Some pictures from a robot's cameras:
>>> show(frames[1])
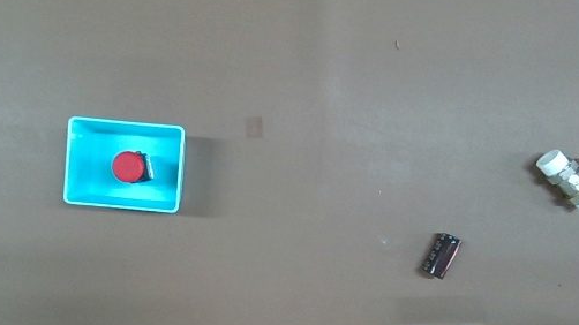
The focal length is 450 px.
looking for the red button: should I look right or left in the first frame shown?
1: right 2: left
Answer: 2
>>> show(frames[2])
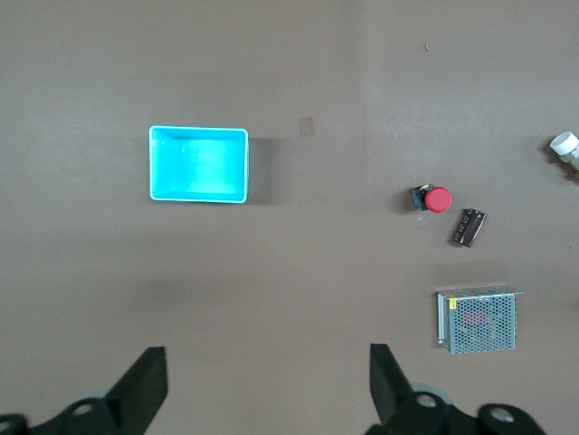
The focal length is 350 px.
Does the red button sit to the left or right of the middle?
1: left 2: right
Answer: 2
